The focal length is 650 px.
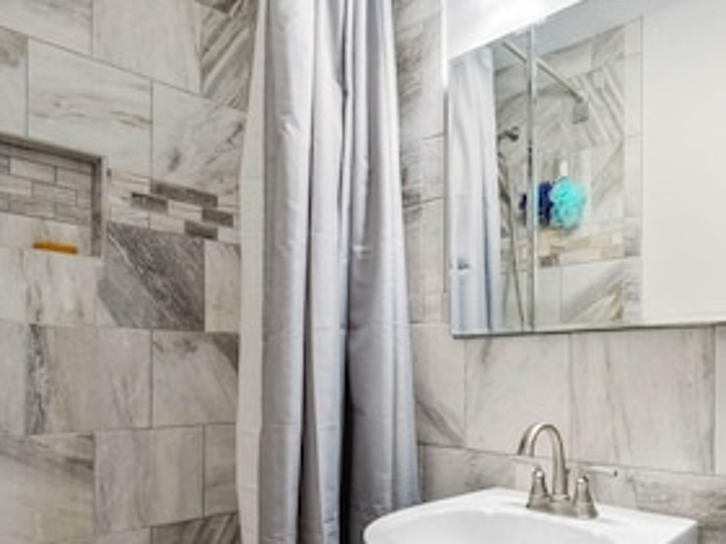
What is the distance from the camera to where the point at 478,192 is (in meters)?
1.59

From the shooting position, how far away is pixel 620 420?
3.82ft

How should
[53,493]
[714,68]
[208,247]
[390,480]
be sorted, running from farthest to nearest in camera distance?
[208,247] → [53,493] → [390,480] → [714,68]

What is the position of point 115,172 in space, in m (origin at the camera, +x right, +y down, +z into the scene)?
(-0.65, -0.25, 2.14)

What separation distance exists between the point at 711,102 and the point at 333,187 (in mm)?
816

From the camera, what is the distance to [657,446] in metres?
1.10

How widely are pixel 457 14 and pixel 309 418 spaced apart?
3.45 ft

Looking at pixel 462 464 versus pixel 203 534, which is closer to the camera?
pixel 462 464

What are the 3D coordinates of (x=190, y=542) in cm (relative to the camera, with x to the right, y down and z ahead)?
(-51, 85, 209)

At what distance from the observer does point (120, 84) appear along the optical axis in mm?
2191

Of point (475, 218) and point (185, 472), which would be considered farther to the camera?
point (185, 472)

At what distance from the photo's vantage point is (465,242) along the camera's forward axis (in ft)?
5.22

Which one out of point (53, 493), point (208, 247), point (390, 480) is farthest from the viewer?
point (208, 247)

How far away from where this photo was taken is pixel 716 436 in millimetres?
999

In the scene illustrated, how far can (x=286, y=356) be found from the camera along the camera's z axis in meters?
1.45

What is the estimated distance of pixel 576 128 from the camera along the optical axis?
1.38m

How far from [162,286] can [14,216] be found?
1.24 ft

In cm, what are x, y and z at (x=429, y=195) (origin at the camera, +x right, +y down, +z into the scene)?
(18, -19, 173)

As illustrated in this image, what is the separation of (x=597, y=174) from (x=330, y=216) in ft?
1.95

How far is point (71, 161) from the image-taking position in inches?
84.7

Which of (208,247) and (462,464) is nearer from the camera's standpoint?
(462,464)

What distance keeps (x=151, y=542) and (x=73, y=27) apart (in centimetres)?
145

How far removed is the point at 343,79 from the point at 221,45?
883 mm
